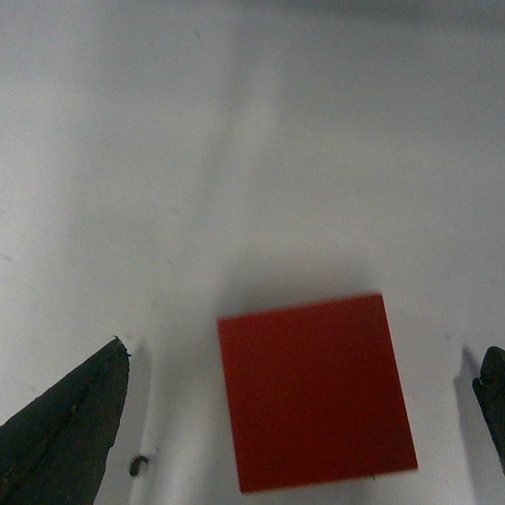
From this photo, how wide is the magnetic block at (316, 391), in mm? roughly 35 millimeters
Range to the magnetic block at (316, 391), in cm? roughly 8.5 centimeters
